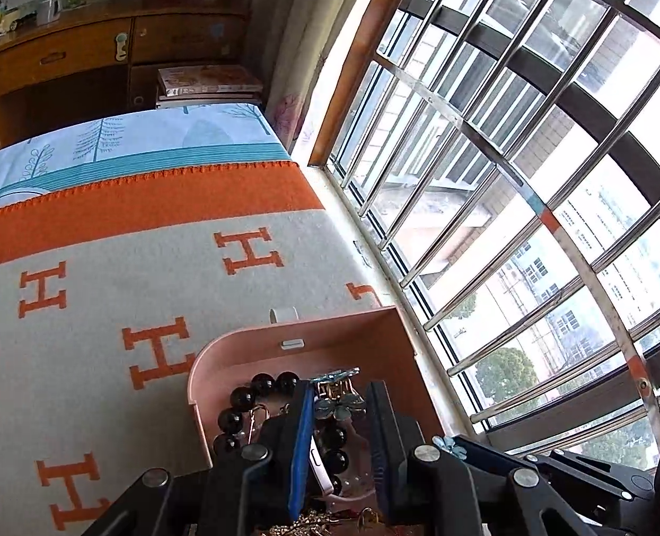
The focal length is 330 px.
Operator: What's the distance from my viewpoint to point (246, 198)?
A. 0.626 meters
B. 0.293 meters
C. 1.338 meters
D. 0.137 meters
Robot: B. 0.293 meters
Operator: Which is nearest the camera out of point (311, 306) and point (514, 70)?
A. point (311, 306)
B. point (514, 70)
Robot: A. point (311, 306)
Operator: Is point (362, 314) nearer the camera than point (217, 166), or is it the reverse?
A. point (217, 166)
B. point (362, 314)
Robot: B. point (362, 314)
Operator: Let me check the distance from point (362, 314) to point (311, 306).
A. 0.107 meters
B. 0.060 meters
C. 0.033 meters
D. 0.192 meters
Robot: B. 0.060 meters
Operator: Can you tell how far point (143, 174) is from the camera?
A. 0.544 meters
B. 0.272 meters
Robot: B. 0.272 meters
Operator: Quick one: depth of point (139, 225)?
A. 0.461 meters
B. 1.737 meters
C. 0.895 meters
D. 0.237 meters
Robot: D. 0.237 meters
